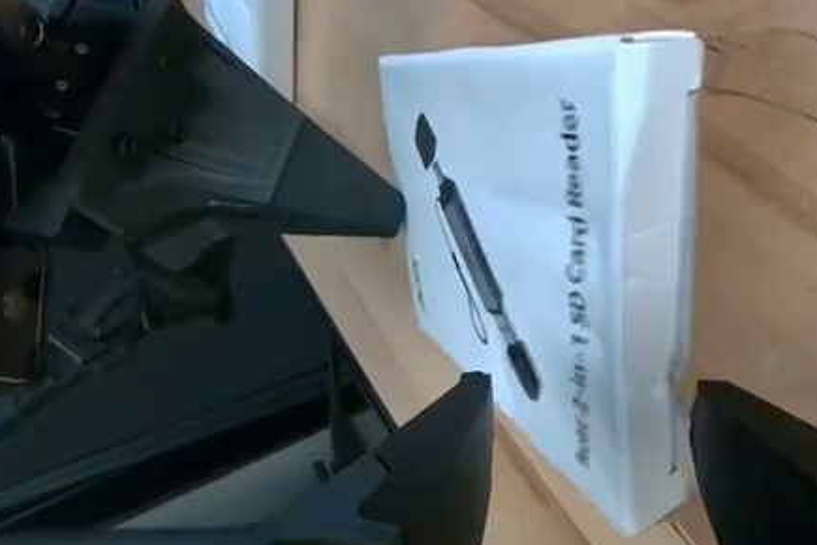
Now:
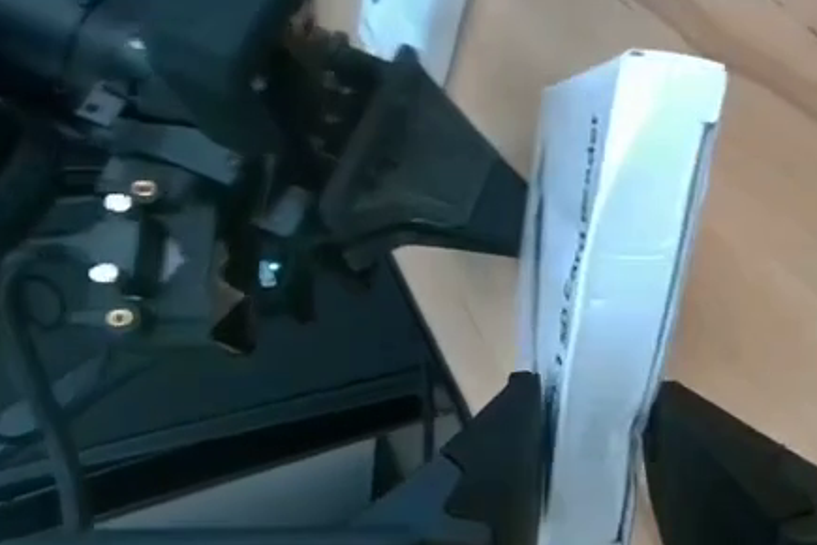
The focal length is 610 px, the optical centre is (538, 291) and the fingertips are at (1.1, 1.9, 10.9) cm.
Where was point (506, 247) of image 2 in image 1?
[348, 225]
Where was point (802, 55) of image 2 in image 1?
[560, 5]
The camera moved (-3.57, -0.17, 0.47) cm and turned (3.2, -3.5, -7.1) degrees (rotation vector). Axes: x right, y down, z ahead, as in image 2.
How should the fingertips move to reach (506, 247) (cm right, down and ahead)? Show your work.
Same point in image 1: (348, 225)
Lens distortion: small
Corrected for the turn = (348, 225) rotated by (-3.2, 3.5, 7.1) degrees = (396, 240)
Shift in x = 396 − 506 = -110 px
Pixels from centre = 396 − 538 = -142 px
Depth = (focal length × move right − pixels from centre × move ahead) / shift = (610 × (-3.57) − (-142) × 0.47) / (-110) = (-2177.7 − (-66.74)) / (-110) = -2110.96 / (-110) = 19.2 cm
Right of the camera = (x − centre x) × depth / focal length = (506 − 538) × 19.2 / 610 = -1.0 cm
Down from the camera = (y − centre y) × depth / focal length = (247 − 291) × 19.2 / 610 = -1.4 cm
From the fingertips = (right, down, depth) − fingertips = (-1.0, -1.4, 19.2) − (1.1, 1.9, 10.9) = (-2.1, -3.3, 8.3) cm
Would the fingertips close on that exact spot? no
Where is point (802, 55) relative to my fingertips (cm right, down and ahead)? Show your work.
Same point in image 1: (560, 5)
Lens distortion: small
Corrected for the turn = (560, 5) rotated by (-3.2, 3.5, 7.1) degrees = (629, 51)
Shift in x = 629 − 802 = -173 px
Pixels from centre = 629 − 538 = 91 px
Depth = (focal length × move right − pixels from centre × move ahead) / shift = (610 × (-3.57) − 91 × 0.47) / (-173) = (-2177.7 − 42.77) / (-173) = -2220.47 / (-173) = 12.8 cm
Right of the camera = (x − centre x) × depth / focal length = (802 − 538) × 12.8 / 610 = 5.5 cm
Down from the camera = (y − centre y) × depth / focal length = (55 − 291) × 12.8 / 610 = -5.0 cm
From the fingertips = (right, down, depth) − fingertips = (5.5, -5.0, 12.8) − (1.1, 1.9, 10.9) = (4.4, -6.9, 1.9) cm
Would the fingertips close on that exact spot? no
